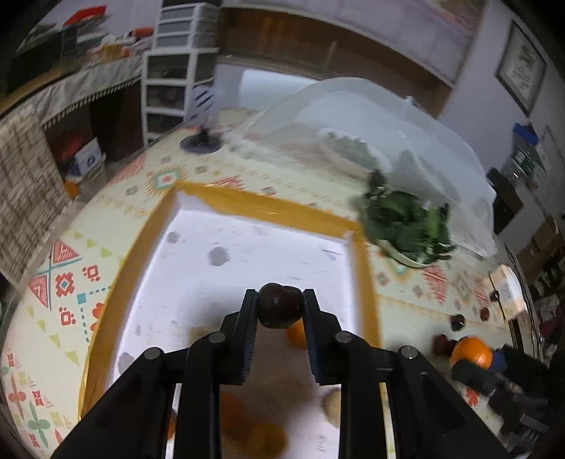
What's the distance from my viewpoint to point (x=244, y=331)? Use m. 0.084 m.
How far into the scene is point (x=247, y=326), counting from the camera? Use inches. 3.4 in.
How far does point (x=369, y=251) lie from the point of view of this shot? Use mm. 292 mm.
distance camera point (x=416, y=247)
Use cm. 27.2 cm.
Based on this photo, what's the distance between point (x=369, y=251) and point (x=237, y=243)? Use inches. 7.2 in.
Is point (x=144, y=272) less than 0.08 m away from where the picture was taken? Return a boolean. False
